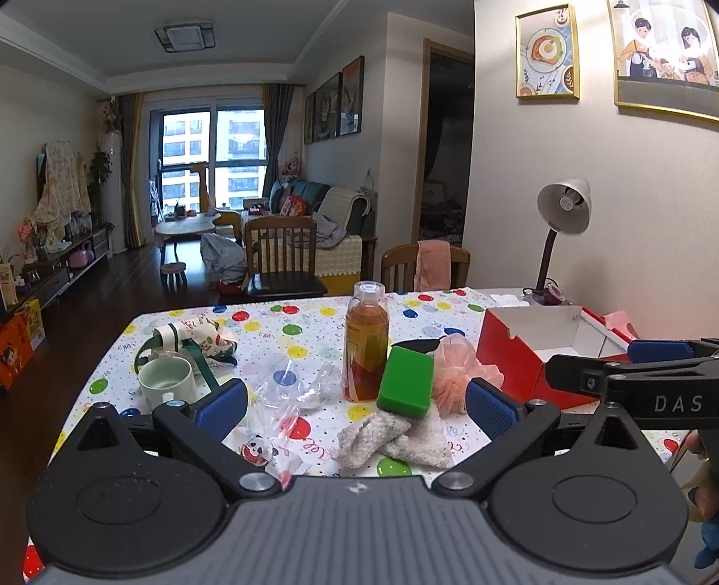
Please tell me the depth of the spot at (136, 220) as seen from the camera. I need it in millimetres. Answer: 4119 millimetres
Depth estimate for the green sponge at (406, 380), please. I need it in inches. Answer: 18.3 inches
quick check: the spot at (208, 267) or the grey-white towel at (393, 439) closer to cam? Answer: the grey-white towel at (393, 439)
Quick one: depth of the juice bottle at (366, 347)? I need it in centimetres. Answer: 49.4 centimetres
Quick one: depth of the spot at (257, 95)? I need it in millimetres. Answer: 4283 millimetres
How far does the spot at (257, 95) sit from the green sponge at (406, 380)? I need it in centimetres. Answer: 514.1 centimetres
